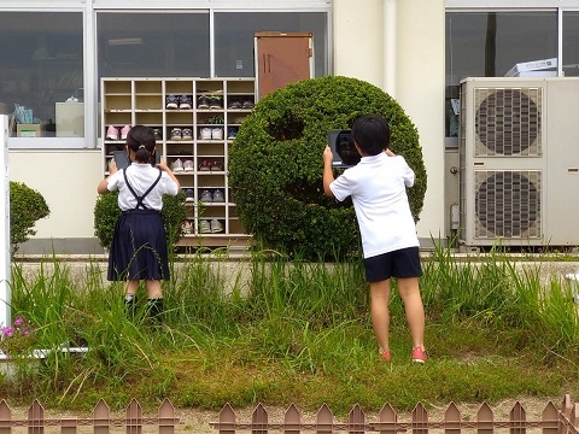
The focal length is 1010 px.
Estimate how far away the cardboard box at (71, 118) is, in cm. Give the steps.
Edge pixels: (70, 101), (69, 137)
Physical size ≈ 38.5 cm
Size in the image = √((70 - 69)² + (137 - 101)²) = 36 px
Distance = focal length · physical size / size in the image = 1010 · 38.5 / 36 = 1080.1 cm
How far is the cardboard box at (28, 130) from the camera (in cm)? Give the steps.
Edge pixels: (16, 130), (41, 130)
Physical size ≈ 26.5 cm
Size in the image = 41 - 16 = 25 px
Distance = focal length · physical size / size in the image = 1010 · 26.5 / 25 = 1070.6 cm
